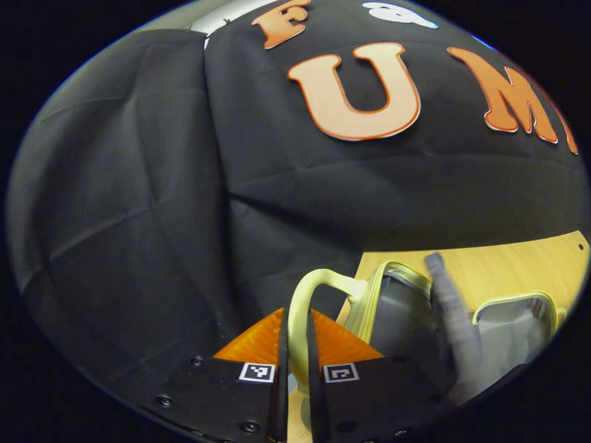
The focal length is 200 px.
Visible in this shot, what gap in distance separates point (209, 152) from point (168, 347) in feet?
2.17

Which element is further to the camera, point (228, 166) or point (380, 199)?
point (228, 166)

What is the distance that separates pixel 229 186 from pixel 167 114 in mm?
346

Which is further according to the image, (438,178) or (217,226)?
(217,226)

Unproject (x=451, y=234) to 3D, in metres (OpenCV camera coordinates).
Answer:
(0.464, 0.042, 0.451)

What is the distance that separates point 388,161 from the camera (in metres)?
0.43

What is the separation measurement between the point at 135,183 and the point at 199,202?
7.84 inches

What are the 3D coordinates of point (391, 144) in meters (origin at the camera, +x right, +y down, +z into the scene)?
(0.233, -0.216, 0.409)

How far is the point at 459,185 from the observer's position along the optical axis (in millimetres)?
371

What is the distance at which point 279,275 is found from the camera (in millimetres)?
663

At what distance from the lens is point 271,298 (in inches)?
25.76

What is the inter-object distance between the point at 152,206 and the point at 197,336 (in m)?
0.42

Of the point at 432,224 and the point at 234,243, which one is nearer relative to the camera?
the point at 432,224

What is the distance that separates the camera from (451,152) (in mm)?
340

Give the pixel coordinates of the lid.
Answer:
[396,308]

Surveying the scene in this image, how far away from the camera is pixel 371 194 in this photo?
0.50m

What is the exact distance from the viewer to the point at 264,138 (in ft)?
1.71

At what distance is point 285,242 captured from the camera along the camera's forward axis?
2.144 feet
